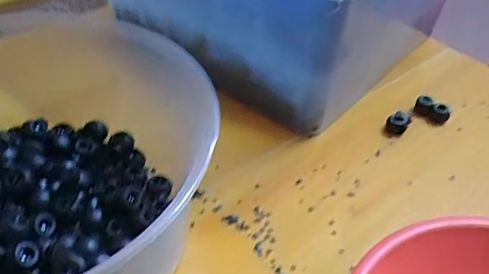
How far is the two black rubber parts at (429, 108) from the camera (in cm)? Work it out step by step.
Opposite edges: (415, 102), (448, 118)
True size ≈ 3.4 cm
Size in pixels = √((448 − 415)² + (118 − 102)²) = 37 px
Focal length ≈ 500 px
Depth = focal length × true size ÷ size in pixels = 500 × 3.4 ÷ 37 = 45.9 cm
